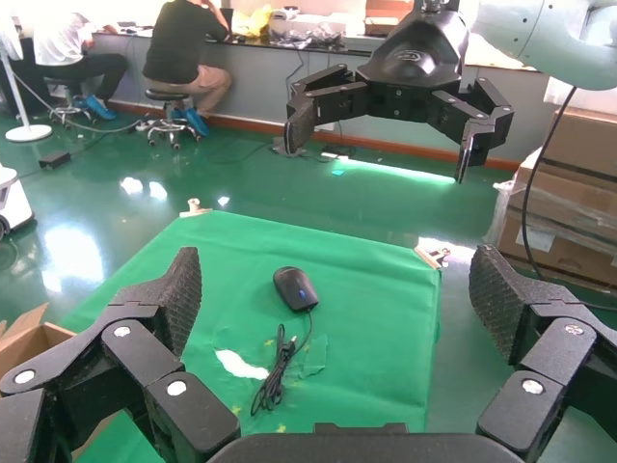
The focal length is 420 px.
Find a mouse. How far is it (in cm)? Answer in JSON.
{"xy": [294, 287], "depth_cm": 73.0}
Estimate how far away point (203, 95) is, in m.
3.445
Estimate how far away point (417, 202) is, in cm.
262.5
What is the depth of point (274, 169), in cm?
299.2
